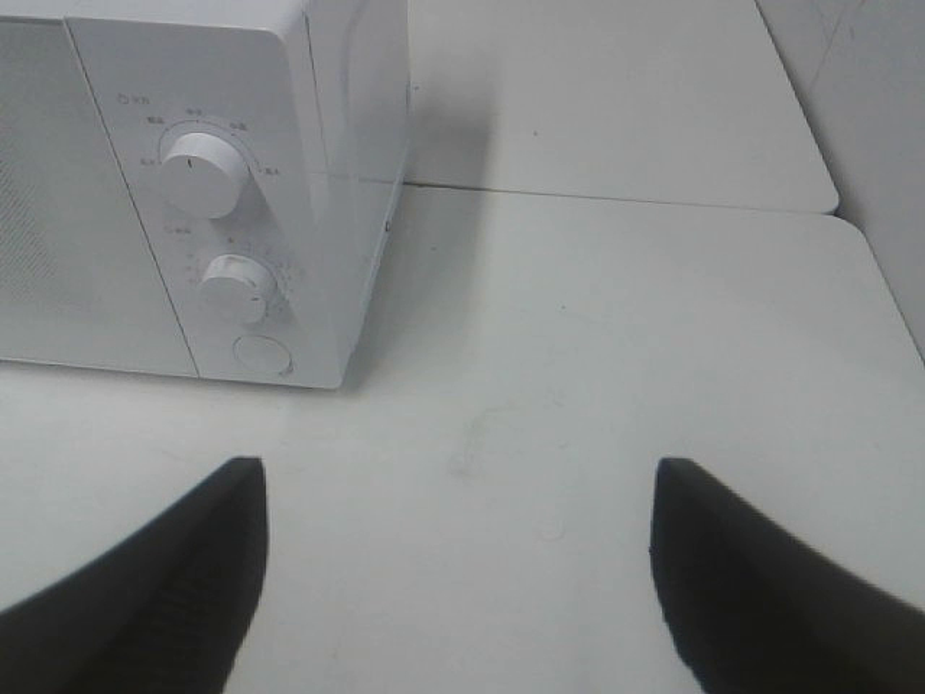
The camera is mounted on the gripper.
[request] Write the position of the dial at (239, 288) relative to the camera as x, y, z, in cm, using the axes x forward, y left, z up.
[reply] [38.1, 11.8, 1.6]
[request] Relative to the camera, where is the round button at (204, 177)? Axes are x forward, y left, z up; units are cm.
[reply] [33.1, 11.8, 6.5]
